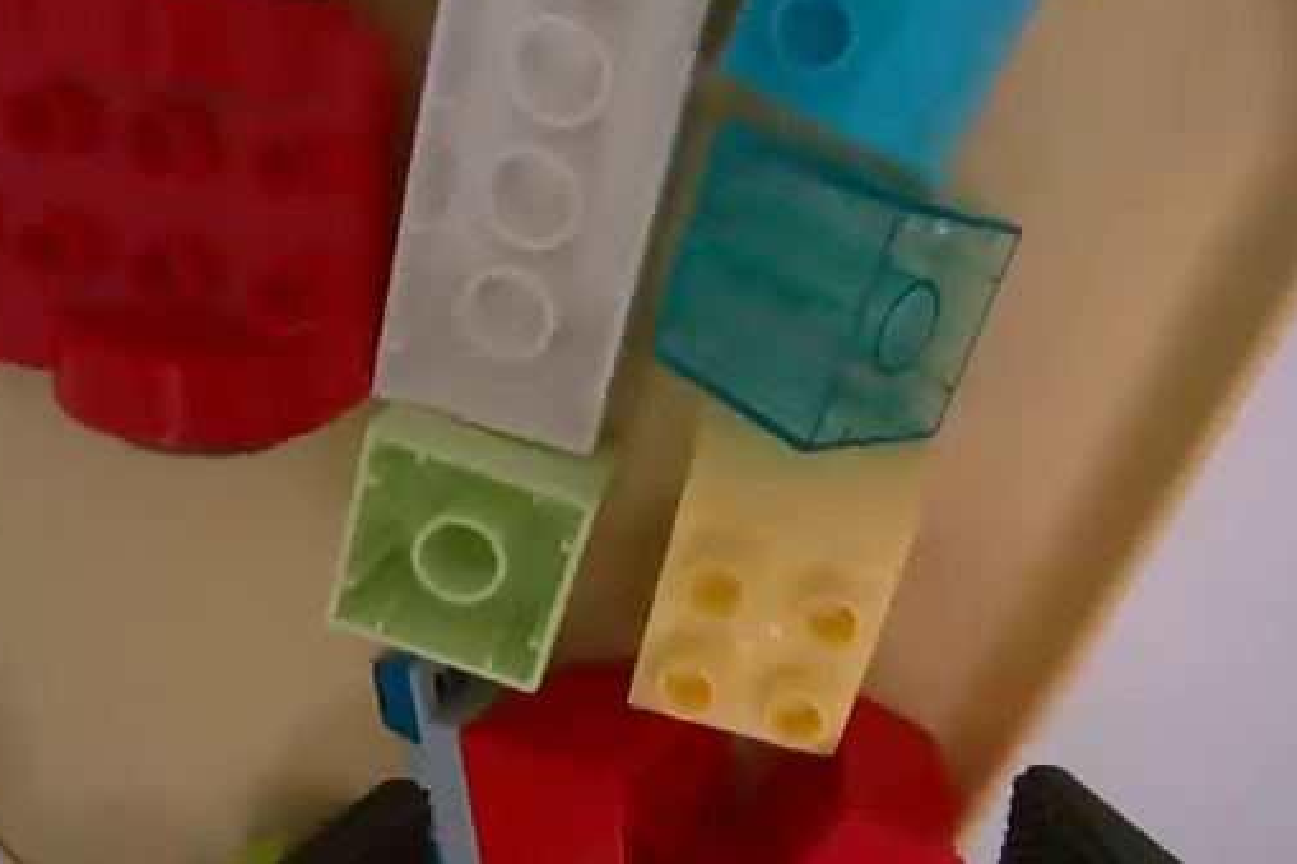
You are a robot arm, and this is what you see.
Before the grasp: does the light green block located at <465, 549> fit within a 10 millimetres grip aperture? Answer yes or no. No.
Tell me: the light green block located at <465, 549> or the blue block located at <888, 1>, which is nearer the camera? I'd say the blue block.
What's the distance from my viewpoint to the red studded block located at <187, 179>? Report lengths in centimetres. 12.4 centimetres, roughly.
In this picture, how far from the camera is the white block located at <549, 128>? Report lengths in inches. Approximately 4.9 inches.
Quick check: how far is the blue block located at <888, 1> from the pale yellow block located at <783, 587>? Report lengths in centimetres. Straight line: 7.6 centimetres.
